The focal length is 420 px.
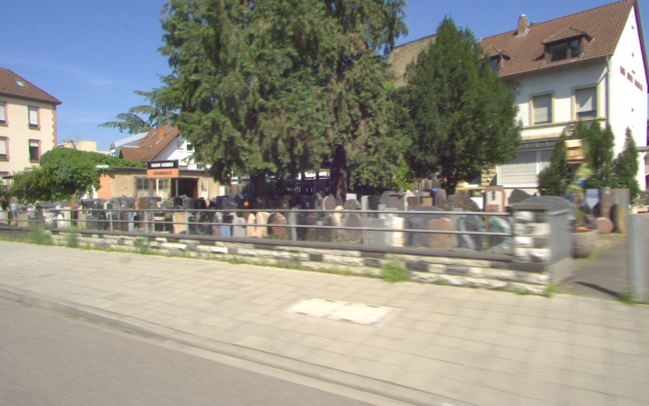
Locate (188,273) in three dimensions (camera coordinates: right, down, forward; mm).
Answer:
(-2446, 1223, 7540)

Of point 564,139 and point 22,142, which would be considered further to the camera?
point 22,142

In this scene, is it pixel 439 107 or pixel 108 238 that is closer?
pixel 108 238

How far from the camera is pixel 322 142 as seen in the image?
56.1 feet

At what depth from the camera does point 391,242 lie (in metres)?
8.29

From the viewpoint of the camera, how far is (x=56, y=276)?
7.77 meters

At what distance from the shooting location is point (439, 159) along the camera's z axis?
56.7ft

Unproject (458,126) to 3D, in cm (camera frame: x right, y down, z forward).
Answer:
(529, -289, 1620)

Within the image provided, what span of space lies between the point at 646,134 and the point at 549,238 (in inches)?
1679

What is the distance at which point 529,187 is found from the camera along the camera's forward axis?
51.7 ft

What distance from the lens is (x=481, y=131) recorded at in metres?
16.2

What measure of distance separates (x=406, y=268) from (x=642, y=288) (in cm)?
313

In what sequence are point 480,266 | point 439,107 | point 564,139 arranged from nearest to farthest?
point 480,266 → point 564,139 → point 439,107

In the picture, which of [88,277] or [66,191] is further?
[66,191]

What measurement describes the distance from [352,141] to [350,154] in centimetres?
60

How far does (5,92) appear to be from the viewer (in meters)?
41.8

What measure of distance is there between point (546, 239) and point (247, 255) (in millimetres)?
5780

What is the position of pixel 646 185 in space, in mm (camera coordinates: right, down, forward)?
(23442, -1258, 29724)

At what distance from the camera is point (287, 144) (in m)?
12.5

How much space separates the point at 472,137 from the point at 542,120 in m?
10.3

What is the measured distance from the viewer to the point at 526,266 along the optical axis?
631cm

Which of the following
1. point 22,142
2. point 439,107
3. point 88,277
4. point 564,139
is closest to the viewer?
point 88,277

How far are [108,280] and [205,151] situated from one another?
542 cm
